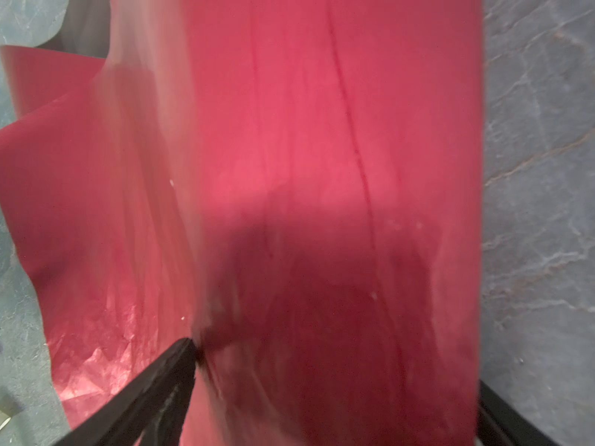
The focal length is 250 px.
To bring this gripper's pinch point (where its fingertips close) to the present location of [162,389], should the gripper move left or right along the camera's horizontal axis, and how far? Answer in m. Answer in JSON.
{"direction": "left", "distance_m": 0.043}

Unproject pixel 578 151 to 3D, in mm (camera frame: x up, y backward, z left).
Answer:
(22, -79, -94)

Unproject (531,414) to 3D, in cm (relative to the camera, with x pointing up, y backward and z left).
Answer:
(-6.3, -8.7, -8.2)

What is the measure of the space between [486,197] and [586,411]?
0.236 ft

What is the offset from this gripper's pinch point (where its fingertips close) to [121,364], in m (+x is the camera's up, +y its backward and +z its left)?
(-0.029, -0.054, 0.102)

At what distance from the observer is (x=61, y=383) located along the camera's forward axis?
6.23 inches

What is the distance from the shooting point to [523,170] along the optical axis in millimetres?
85

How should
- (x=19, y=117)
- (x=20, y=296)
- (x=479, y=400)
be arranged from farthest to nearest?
(x=20, y=296) → (x=19, y=117) → (x=479, y=400)

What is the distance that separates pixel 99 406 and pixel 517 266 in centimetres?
21.6

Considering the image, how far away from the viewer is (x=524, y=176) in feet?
0.28

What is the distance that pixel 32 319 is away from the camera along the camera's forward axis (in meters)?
0.21

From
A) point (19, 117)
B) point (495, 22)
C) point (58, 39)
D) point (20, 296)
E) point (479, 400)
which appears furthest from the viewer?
point (20, 296)

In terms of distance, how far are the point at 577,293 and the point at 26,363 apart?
355 millimetres

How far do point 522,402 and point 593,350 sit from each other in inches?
1.10

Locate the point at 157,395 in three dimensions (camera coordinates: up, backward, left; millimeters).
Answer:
(-47, -77, 41)

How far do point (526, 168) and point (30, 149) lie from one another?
22.9 centimetres

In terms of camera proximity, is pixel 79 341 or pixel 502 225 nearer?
pixel 502 225

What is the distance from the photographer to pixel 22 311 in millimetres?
220

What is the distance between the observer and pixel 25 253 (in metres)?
0.15

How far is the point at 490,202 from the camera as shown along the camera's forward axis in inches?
3.50

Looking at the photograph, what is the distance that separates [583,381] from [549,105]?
8.7cm

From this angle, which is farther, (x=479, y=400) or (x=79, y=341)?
(x=79, y=341)

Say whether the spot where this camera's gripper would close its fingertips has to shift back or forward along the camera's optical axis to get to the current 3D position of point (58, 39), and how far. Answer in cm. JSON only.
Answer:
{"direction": "forward", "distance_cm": 9.2}

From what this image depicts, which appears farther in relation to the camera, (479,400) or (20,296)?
(20,296)

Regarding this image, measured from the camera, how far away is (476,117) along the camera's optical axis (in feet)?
0.32

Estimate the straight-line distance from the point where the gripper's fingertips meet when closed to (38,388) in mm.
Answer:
250

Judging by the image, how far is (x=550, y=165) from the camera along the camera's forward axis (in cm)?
8.2
